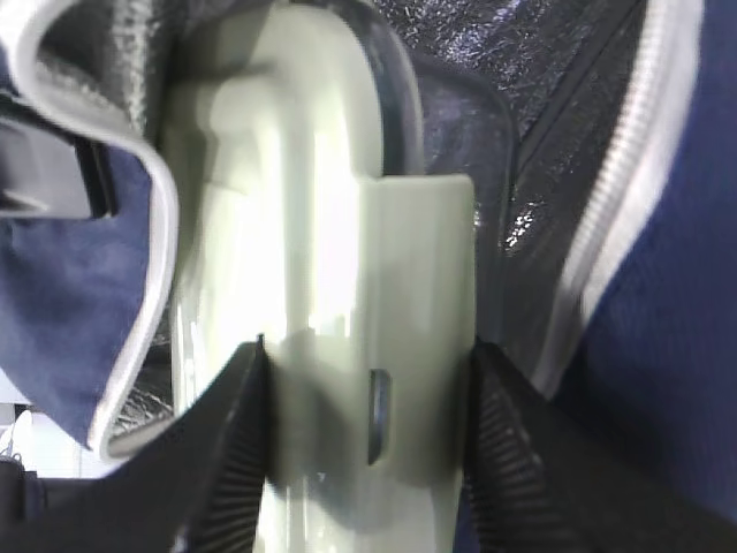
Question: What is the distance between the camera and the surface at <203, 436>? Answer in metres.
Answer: 0.080 metres

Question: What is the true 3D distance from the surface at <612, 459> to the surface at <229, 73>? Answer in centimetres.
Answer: 9.4 centimetres

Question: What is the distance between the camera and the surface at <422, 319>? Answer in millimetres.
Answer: 96 millimetres

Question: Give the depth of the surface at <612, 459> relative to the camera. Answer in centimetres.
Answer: 7.5 centimetres

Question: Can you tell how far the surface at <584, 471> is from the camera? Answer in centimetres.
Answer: 7.1 centimetres

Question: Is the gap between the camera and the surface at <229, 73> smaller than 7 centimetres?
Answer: No

